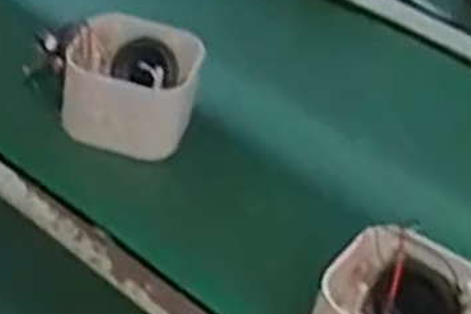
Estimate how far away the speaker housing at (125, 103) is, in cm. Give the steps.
Endpoints: (147, 19), (111, 153)
Physical size ≈ 10.1 cm
Apparent size = sqrt((147 - 111)^2 + (153 - 19)^2) = 139 px
Focal length ≈ 950 px
Depth = focal length * physical size / apparent size = 950 * 10.1 / 139 = 69.0 cm
